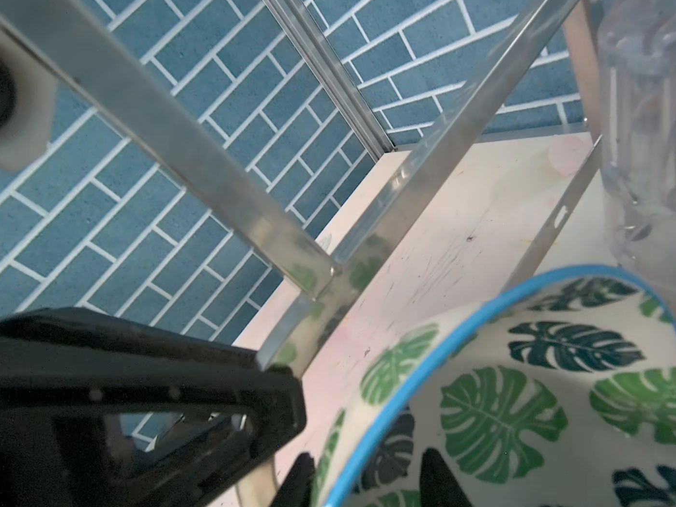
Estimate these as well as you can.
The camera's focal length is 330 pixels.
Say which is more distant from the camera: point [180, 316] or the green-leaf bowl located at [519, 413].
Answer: Point [180, 316].
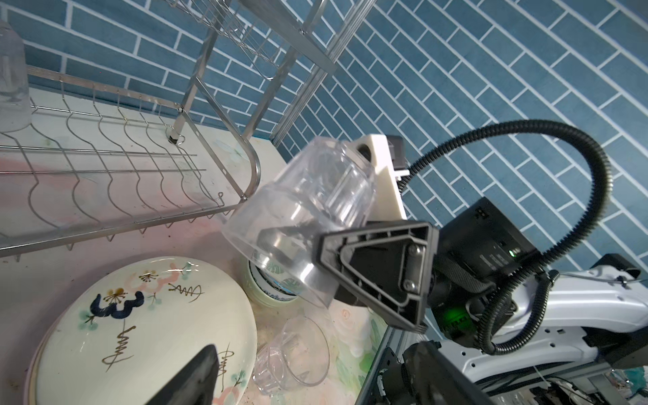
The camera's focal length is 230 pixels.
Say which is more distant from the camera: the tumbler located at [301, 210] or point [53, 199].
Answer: Point [53, 199].
